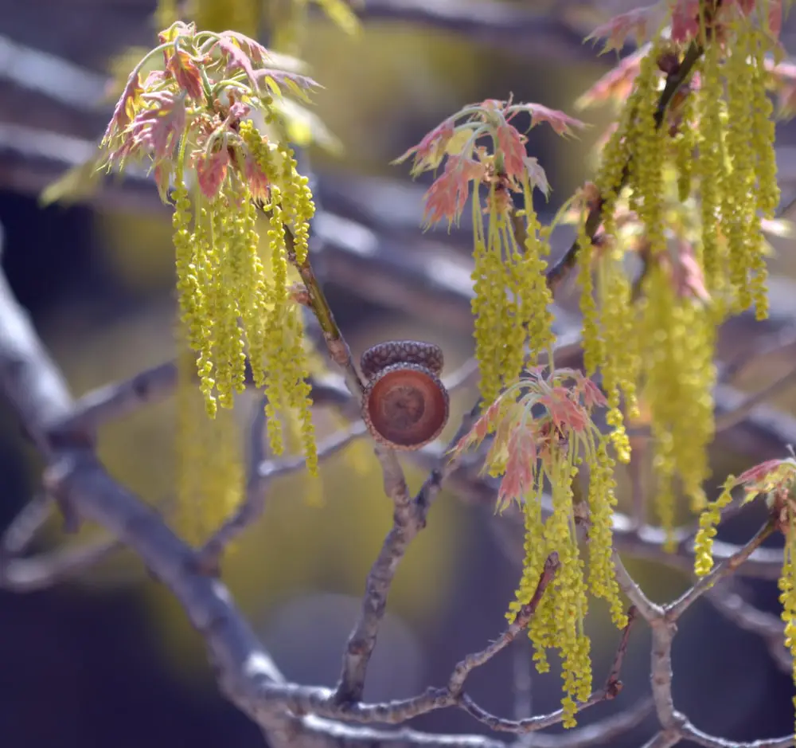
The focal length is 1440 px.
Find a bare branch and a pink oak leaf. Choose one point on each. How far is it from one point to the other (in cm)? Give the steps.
Bare branch: pixel (718, 573), depth ≈ 27.6 cm
Pink oak leaf: pixel (518, 465), depth ≈ 25.4 cm
Difference in the image plane ≈ 4.6 cm
Depth difference = 27.6 − 25.4 = 2.2 cm
Straight-line distance = √(difference in the image plane² + depth difference²) = √(4.6² + 2.2²) = 5.1 cm
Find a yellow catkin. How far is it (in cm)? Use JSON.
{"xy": [711, 169], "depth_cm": 27.0}
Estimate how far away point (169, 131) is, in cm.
24.9
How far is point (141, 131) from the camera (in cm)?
25.1
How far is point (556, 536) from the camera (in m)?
0.252
